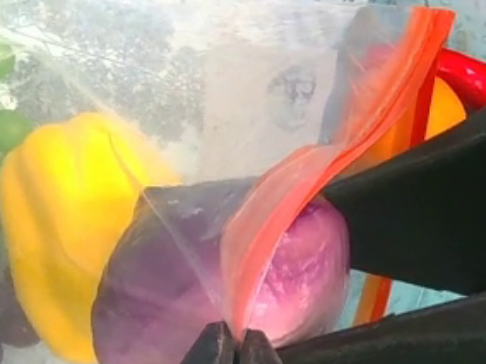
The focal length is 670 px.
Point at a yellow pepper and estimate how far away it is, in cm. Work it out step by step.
Pixel: (74, 178)
Endpoints: (26, 311), (114, 120)
Size in the image = sqrt((114 - 26)**2 + (311 - 120)**2) = 210 px
Physical size ~ 8.0 cm
Depth = focal length * physical size / size in the image = 670 * 8.0 / 210 = 25.5 cm
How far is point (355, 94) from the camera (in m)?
0.206
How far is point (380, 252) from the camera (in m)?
0.221
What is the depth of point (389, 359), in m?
0.152
